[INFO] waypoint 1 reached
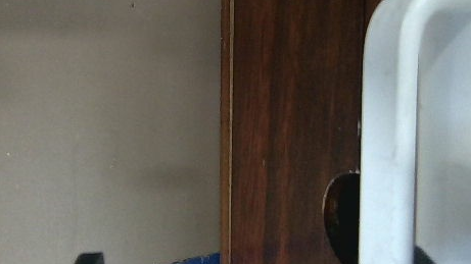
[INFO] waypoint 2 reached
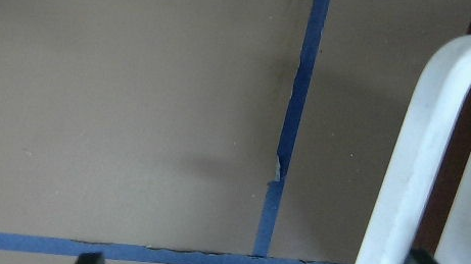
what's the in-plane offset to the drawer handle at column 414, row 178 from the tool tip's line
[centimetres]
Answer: 4.6 right; 3.4 up
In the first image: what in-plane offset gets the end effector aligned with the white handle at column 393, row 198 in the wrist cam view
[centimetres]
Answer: 3.4 right; 3.4 up
